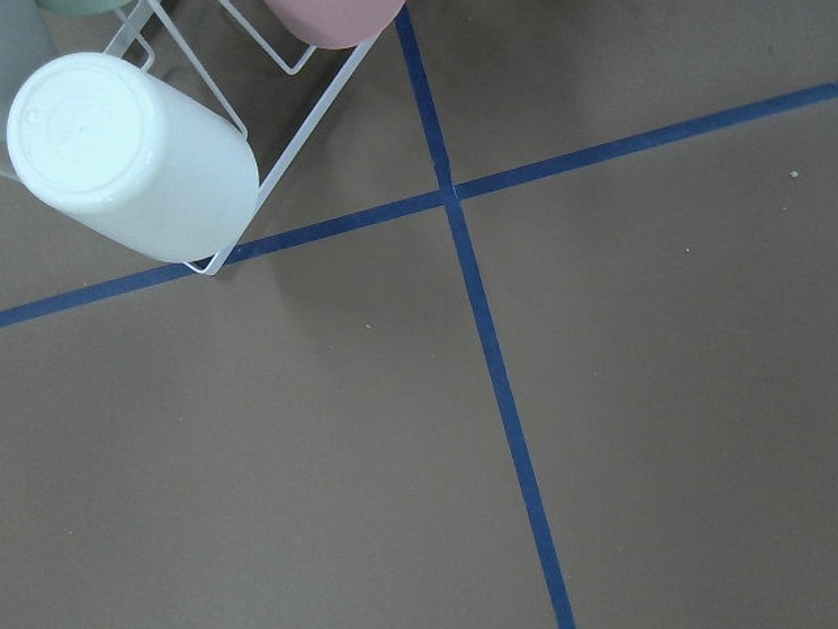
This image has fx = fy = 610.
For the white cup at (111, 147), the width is 6.0 centimetres.
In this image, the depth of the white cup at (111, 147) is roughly 21.1 centimetres.
